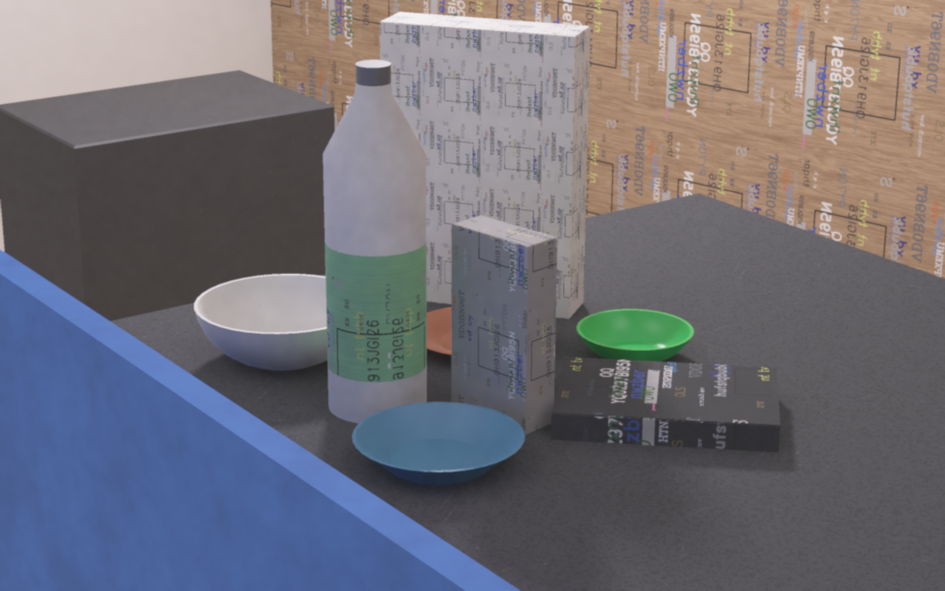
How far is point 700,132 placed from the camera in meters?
4.613

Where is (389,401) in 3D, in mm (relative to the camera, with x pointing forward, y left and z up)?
(1647, 72, -92)

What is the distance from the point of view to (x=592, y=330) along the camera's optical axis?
1828 millimetres

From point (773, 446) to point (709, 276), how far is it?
45.6cm

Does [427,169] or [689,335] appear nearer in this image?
[689,335]

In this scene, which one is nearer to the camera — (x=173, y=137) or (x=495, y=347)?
(x=495, y=347)

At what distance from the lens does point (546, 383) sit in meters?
1.635

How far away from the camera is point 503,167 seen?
1874 millimetres

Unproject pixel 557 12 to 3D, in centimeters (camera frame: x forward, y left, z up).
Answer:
(481.8, -21.6, 72.0)

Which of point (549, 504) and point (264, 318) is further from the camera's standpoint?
point (264, 318)

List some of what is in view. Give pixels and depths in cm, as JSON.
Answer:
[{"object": "box", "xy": [497, 131], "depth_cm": 186.4}, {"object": "bottle", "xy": [375, 253], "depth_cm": 160.0}]

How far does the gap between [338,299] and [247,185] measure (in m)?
2.056

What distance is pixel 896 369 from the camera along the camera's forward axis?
1.781 meters

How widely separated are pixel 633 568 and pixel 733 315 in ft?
1.849

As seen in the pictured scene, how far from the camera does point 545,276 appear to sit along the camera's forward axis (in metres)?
1.599

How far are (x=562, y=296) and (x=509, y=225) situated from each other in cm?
28.2

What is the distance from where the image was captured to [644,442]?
63.50 inches

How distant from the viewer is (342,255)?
5.279 feet
